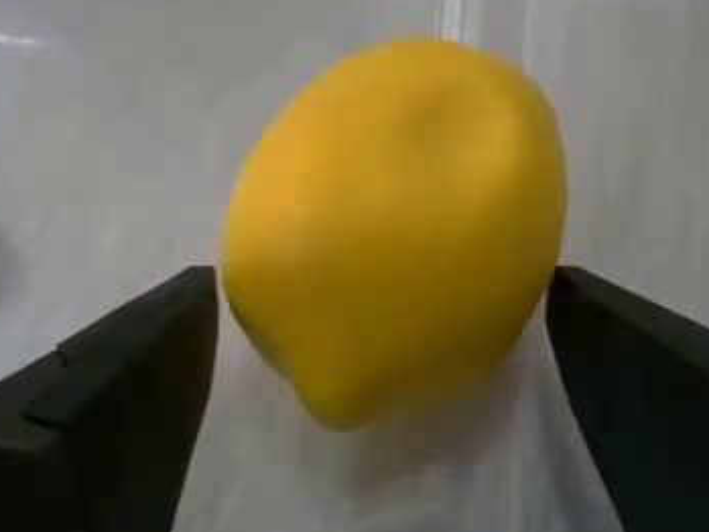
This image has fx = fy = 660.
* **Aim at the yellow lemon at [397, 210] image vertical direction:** up
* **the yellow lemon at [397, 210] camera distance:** 0.09 m
